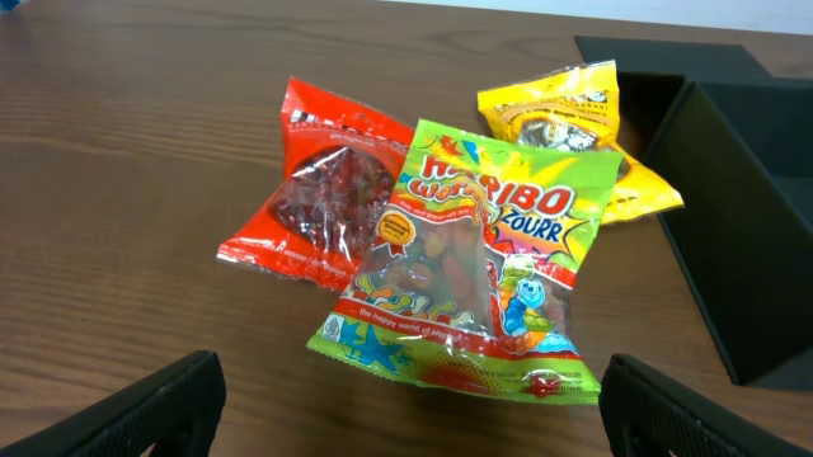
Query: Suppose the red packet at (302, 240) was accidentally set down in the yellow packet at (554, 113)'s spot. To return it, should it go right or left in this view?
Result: left
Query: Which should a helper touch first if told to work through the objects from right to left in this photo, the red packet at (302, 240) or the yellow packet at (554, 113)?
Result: the yellow packet
